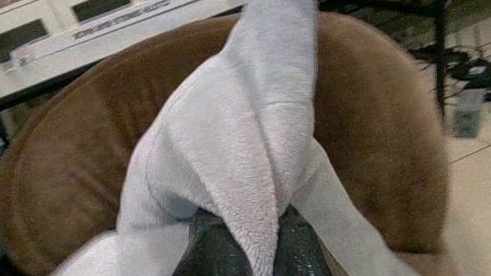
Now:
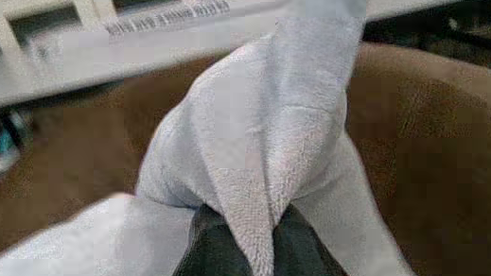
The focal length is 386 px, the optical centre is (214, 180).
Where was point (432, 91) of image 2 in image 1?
hidden
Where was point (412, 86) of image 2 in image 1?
hidden
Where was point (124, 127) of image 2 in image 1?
[96, 97]
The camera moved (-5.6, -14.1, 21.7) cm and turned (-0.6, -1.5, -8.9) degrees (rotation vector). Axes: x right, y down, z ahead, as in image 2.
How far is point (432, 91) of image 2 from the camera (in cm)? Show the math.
In image 1: hidden, so can't triangulate
Estimated depth ≈ 50.4 cm
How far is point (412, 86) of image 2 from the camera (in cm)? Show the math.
In image 1: hidden, so can't triangulate
Estimated depth ≈ 51.9 cm
